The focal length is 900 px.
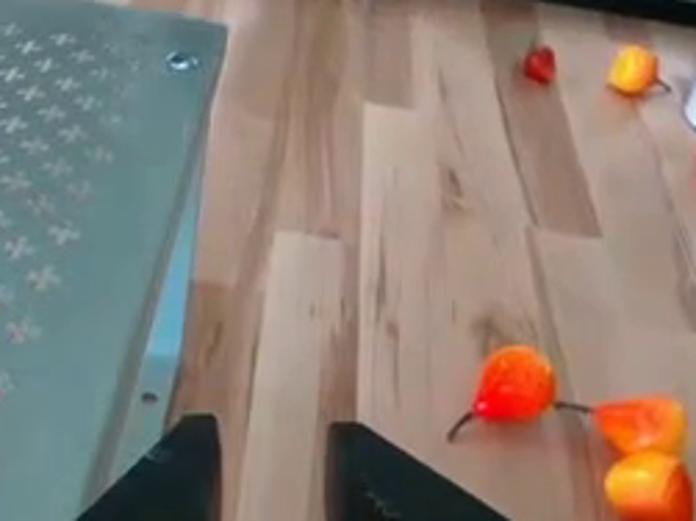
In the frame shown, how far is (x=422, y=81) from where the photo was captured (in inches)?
24.45

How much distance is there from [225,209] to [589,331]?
7.46 inches

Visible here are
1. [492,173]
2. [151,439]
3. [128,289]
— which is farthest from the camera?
[492,173]

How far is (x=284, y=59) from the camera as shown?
1.984 feet

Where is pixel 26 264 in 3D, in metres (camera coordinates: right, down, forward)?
(-0.070, 0.001, 0.187)

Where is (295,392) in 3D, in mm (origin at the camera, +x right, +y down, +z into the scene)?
(-23, 56, 384)

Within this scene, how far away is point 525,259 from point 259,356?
0.167m

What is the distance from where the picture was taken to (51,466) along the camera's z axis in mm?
151

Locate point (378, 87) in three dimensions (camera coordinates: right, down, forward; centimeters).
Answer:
(1.7, -11.2, 60.3)

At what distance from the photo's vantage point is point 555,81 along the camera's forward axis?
0.658 m

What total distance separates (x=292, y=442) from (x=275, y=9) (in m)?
0.392

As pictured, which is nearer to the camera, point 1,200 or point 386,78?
point 1,200

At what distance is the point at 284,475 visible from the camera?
34.9 centimetres

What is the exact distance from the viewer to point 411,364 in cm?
41.4

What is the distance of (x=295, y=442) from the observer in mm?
364

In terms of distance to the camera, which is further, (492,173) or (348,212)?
(492,173)

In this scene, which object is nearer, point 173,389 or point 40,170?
point 40,170

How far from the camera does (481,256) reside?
48.6 cm

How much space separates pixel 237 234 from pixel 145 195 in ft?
0.795

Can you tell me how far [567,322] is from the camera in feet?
1.507

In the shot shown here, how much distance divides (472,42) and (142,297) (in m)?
0.534

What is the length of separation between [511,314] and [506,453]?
8.9 centimetres

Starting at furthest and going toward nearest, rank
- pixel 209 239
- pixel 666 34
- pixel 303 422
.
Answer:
pixel 666 34, pixel 209 239, pixel 303 422
